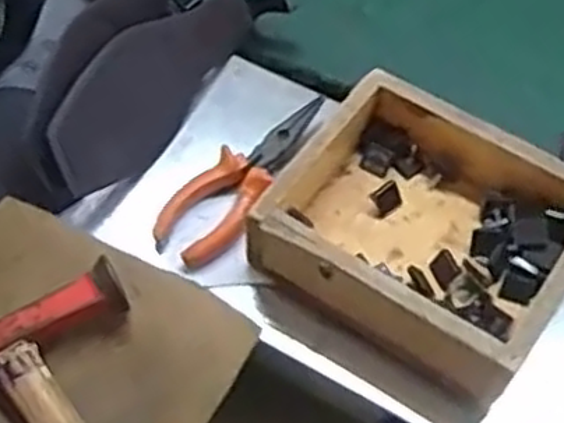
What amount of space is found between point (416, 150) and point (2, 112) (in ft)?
0.923

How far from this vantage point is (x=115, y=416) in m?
0.503

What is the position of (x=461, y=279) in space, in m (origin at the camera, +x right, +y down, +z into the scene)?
(0.113, 0.043, 0.570)

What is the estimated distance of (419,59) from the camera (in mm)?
724

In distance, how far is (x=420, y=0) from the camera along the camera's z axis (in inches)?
29.78

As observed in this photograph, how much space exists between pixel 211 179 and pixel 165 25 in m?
0.113

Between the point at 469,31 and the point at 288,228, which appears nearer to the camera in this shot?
the point at 288,228

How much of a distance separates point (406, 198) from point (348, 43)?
0.196 metres

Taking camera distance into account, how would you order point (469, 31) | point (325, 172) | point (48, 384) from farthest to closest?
point (469, 31) > point (325, 172) > point (48, 384)

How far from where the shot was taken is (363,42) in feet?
2.451

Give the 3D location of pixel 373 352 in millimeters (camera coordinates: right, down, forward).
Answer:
(58, 89, 570)

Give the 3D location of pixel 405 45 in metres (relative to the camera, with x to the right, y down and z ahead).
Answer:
(0.100, -0.134, 0.734)

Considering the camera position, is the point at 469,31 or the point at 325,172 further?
the point at 469,31

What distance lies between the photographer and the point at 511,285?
1.869 ft

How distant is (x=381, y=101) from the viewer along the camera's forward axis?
0.613m

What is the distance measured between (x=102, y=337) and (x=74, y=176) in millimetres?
122

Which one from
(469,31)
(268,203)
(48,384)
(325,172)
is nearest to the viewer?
(48,384)

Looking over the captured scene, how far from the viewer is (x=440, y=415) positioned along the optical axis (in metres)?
0.549

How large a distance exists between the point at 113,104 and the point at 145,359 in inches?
7.25

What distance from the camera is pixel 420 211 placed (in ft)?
1.982

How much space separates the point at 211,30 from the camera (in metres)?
0.672

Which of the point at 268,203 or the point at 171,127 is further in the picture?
the point at 171,127

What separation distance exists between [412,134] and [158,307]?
0.210 metres
